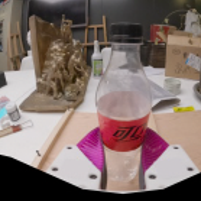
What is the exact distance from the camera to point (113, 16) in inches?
75.90

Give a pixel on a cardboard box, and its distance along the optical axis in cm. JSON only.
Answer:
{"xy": [185, 54], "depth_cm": 58.2}

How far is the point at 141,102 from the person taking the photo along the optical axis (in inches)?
3.64

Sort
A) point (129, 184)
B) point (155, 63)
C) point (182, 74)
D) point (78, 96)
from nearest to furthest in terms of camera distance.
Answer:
point (129, 184) < point (78, 96) < point (182, 74) < point (155, 63)

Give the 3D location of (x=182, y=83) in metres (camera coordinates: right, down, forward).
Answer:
(0.467, -0.085, 0.607)

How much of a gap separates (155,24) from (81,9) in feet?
4.695

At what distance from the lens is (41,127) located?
0.388 metres

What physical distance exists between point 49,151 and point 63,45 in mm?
487

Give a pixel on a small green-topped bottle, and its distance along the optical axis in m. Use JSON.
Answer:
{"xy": [97, 61], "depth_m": 0.713}

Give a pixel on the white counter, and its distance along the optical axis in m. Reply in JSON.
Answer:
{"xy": [26, 135], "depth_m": 0.350}

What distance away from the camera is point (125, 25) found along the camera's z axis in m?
0.078

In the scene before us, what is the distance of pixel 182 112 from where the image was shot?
0.383 metres

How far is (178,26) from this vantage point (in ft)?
6.017

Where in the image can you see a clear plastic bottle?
(123, 120)

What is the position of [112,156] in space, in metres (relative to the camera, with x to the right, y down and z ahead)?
(0.010, 0.065, 0.133)

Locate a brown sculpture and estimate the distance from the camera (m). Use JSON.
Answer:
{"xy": [59, 70], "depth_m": 0.483}

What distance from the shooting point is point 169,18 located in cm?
177.6

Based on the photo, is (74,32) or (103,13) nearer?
(103,13)

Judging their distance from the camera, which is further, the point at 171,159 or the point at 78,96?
the point at 78,96

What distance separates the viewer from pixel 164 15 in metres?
1.767

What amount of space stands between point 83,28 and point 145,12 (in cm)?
122.4

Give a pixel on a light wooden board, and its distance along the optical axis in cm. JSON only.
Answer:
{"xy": [178, 135], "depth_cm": 29.7}

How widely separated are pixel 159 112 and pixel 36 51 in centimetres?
56.2
